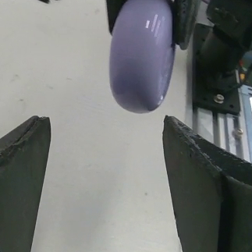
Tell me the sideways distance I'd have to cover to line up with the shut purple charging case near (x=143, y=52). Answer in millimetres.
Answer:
Around 13 mm right.
